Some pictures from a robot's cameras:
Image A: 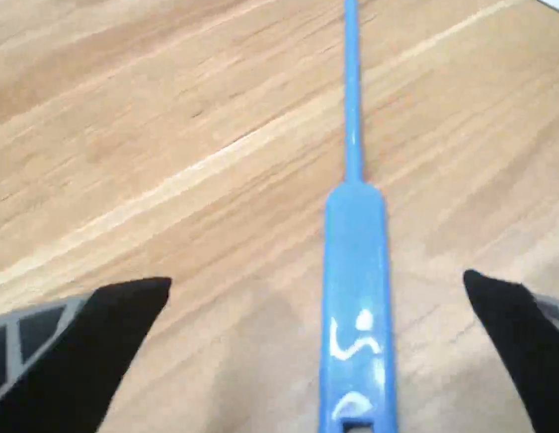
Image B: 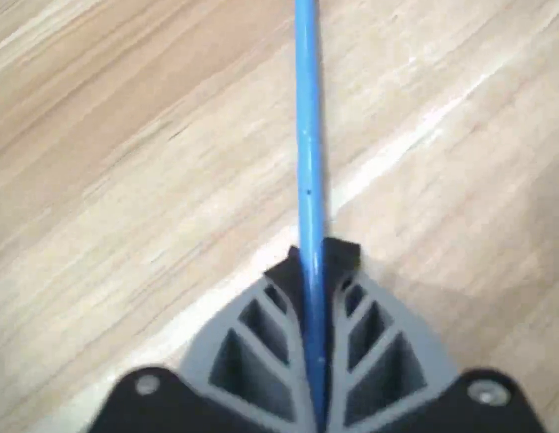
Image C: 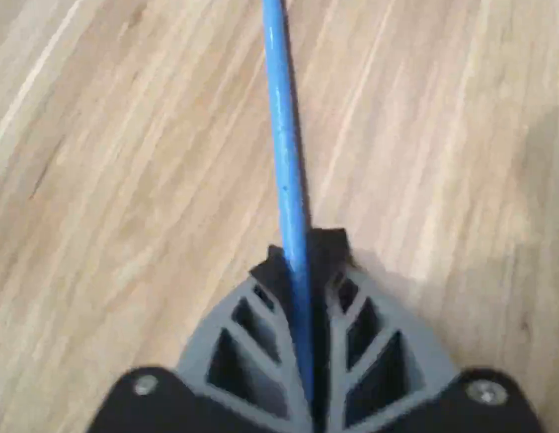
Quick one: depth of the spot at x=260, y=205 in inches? 5.3 inches
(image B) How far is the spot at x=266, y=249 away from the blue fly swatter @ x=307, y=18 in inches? 3.2 inches
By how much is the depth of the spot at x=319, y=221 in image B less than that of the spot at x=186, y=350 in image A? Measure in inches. 1.4 inches
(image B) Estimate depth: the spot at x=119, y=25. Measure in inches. 7.4 inches
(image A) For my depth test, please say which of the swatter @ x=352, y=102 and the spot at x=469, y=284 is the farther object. the swatter @ x=352, y=102
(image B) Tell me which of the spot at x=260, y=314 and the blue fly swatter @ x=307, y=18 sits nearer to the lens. the spot at x=260, y=314
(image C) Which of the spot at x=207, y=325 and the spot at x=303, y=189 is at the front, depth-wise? the spot at x=207, y=325
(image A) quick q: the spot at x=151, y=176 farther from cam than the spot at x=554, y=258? yes
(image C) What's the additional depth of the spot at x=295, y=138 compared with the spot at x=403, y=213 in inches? 0.8 inches
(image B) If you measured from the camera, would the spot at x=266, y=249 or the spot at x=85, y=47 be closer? the spot at x=266, y=249
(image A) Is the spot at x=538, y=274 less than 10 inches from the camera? yes
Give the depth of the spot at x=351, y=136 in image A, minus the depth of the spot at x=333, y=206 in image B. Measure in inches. 2.6 inches
